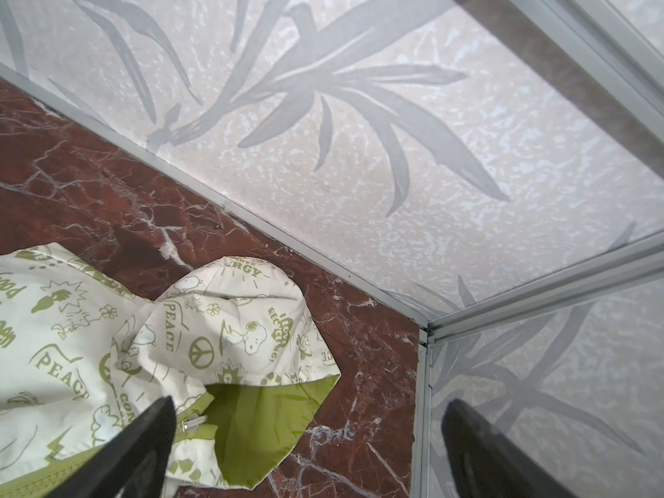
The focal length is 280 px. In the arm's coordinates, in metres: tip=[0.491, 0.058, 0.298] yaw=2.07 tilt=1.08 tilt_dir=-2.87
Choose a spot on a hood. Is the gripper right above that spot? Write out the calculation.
Hood: pixel (228, 328)
Going straight down, the gripper lands at: (210, 432)
Offset right in the image: about 0.003 m
Offset up in the image: about 0.093 m
Image right, in the arm's axes = (cos(yaw), sin(yaw)) = (cos(2.07), sin(2.07)) = (-0.479, 0.878)
Image up, in the arm's axes = (-sin(yaw), cos(yaw)) = (-0.878, -0.479)
Move = offset right * image right + offset up * image up = 0.003 * (-0.479, 0.878) + 0.093 * (-0.878, -0.479) = (-0.083, -0.042) m
New position = tip + move = (0.491, 0.058) + (-0.083, -0.042) = (0.408, 0.016) m
Length of the move = sqrt((-0.083)^2 + (-0.042)^2) = 0.093 m
Lined up (within 0.02 m)? 0.093 >= 0.02, so no
